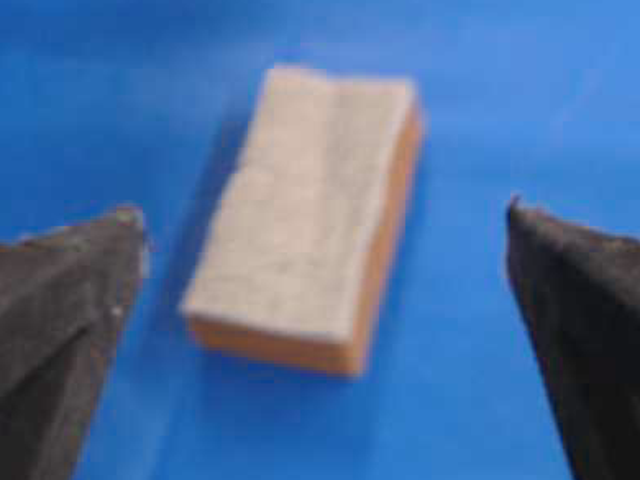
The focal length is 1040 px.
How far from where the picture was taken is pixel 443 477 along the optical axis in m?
0.330

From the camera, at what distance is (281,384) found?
355mm

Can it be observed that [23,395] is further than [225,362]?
No

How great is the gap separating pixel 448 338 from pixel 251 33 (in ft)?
0.549

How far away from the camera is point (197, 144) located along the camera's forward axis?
415mm

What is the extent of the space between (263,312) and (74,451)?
0.647 ft

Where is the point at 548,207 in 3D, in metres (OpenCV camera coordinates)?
(0.083, -0.012, 0.381)

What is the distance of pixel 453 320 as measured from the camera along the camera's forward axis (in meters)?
0.360

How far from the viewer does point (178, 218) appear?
0.397 meters

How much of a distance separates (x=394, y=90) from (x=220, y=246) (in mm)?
87

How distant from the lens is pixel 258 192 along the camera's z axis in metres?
0.363

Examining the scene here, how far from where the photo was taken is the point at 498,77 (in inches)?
16.44

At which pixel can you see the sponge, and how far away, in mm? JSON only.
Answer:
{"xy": [302, 217], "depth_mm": 355}

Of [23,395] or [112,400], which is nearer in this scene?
[23,395]

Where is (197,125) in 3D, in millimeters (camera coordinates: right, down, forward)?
(-49, -47, 421)

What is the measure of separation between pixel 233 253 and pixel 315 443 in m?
0.068

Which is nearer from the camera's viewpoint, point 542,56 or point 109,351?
point 109,351

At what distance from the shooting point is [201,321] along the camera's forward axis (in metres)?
0.347
